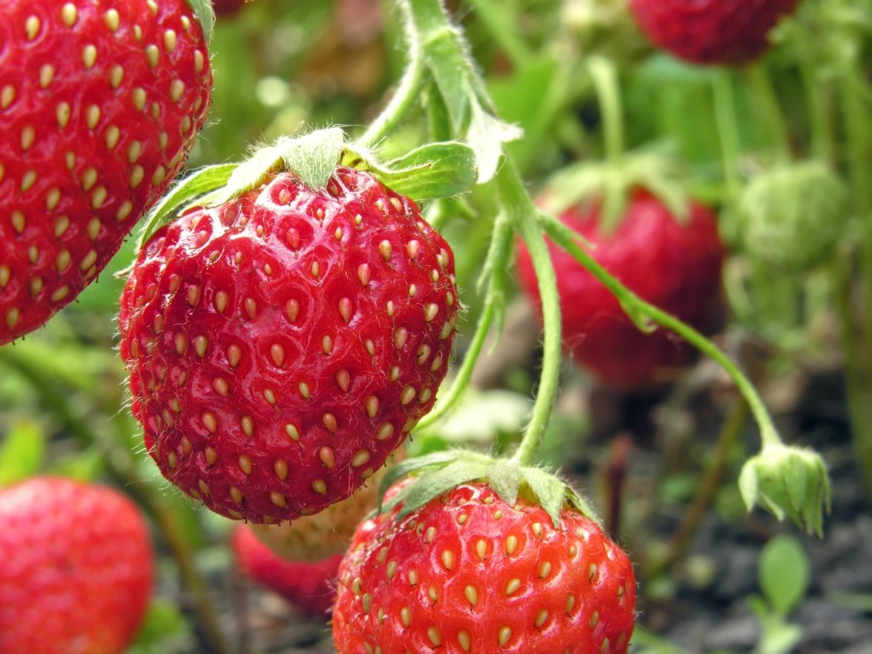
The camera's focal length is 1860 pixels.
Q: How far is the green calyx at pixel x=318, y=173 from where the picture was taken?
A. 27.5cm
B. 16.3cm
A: B
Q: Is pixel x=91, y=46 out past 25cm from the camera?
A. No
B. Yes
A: A
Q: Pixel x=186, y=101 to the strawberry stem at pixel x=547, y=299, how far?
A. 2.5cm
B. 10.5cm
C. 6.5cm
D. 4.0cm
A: D
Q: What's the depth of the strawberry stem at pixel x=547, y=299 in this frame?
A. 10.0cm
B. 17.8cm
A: B
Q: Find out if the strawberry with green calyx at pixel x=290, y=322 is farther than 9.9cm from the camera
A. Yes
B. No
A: A
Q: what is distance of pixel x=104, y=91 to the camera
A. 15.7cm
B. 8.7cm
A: A
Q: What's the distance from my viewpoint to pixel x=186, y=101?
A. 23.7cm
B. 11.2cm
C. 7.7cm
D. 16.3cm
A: D
